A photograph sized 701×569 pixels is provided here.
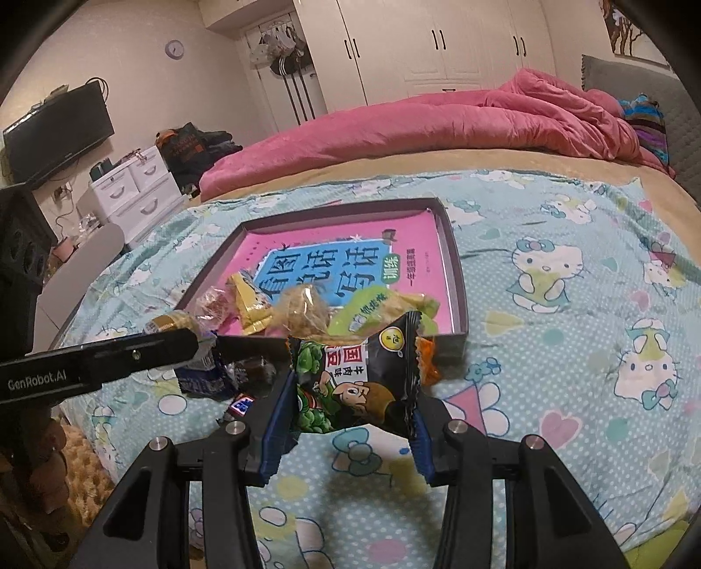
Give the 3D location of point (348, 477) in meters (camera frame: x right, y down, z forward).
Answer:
(0.001, 0.111, 0.150)

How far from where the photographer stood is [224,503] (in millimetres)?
46

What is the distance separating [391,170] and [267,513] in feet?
1.854

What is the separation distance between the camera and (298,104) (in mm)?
2554

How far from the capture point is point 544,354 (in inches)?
6.48

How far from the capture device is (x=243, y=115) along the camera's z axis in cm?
233.4

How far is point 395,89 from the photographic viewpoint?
185.7 centimetres

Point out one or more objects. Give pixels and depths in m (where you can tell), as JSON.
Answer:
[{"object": "pink quilt", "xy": [438, 122], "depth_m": 0.538}, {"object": "orange-edged packet", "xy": [427, 358]}]

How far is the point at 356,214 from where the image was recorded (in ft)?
1.177

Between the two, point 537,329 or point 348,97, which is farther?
point 348,97

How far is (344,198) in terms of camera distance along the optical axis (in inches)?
17.48

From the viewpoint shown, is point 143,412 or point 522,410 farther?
point 143,412

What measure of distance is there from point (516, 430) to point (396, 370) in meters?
0.114

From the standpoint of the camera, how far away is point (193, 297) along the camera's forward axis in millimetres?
297

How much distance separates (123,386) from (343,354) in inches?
12.91

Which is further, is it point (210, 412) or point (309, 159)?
point (309, 159)

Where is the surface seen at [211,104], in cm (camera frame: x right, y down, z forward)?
(-132.9, -197.2, 181.3)

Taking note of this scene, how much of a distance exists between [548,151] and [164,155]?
2173 millimetres
